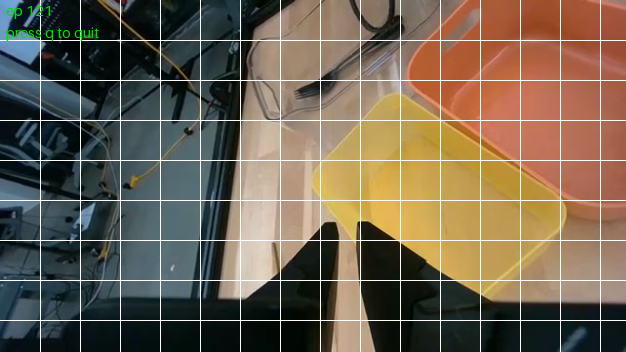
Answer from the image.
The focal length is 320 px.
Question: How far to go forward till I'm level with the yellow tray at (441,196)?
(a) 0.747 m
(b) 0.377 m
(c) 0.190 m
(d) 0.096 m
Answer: c

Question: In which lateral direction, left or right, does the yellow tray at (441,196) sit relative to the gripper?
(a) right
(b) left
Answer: a

